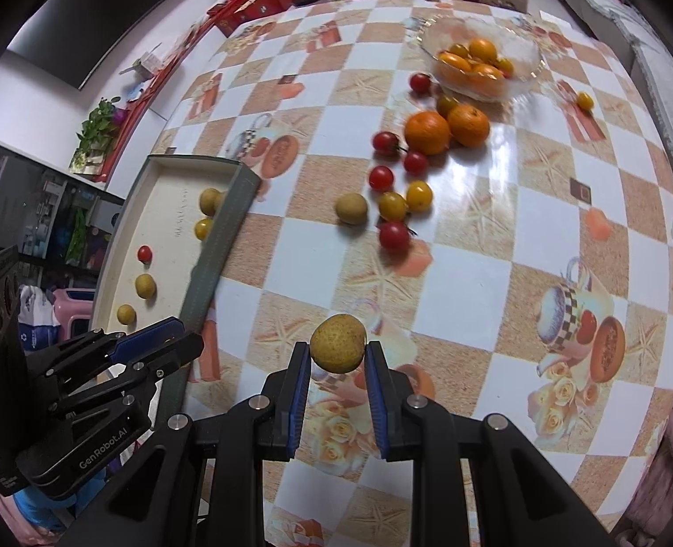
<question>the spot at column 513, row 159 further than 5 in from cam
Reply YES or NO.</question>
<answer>YES</answer>
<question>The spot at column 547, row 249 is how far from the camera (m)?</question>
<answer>about 0.160 m</answer>
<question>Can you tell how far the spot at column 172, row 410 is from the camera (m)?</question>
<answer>about 0.223 m</answer>
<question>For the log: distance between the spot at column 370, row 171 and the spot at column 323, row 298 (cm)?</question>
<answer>about 10.6 cm</answer>
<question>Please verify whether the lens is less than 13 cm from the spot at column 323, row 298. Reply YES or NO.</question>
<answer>NO</answer>
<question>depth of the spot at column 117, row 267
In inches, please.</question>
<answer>about 11.9 in</answer>
